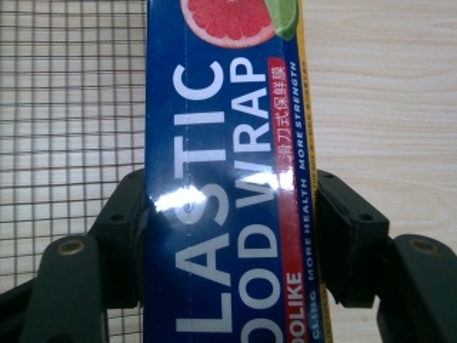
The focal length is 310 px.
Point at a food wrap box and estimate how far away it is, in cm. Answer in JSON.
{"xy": [234, 289], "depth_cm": 7.8}
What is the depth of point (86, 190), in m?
0.244
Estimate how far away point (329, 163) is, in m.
0.275
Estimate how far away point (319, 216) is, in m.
0.084
